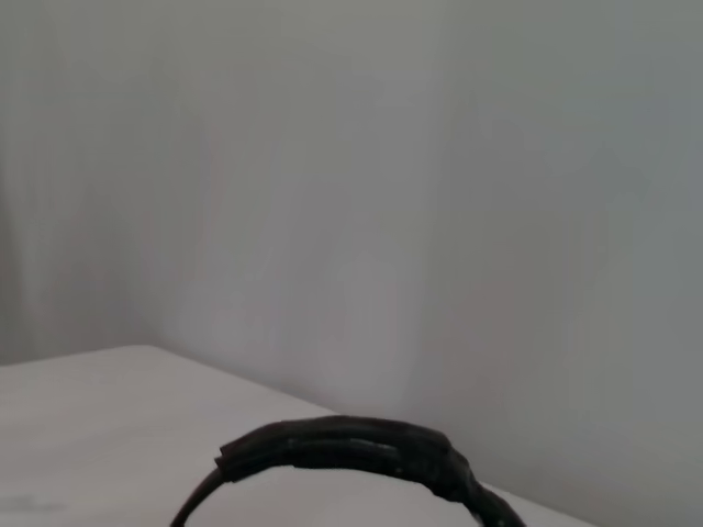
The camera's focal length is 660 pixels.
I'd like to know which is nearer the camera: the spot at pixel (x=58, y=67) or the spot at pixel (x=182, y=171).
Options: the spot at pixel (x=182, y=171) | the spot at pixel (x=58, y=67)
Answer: the spot at pixel (x=182, y=171)
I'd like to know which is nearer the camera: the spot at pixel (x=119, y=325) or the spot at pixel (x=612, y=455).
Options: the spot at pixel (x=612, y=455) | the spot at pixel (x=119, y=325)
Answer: the spot at pixel (x=612, y=455)
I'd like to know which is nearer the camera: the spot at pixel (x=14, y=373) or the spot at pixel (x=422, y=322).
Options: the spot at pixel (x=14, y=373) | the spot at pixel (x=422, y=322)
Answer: the spot at pixel (x=422, y=322)
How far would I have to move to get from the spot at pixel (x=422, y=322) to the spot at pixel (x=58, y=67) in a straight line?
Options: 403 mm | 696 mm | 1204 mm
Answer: 696 mm
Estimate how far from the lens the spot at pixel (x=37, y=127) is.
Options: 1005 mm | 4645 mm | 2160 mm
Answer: 1005 mm
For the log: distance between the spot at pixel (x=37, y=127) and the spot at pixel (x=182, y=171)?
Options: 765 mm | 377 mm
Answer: 377 mm
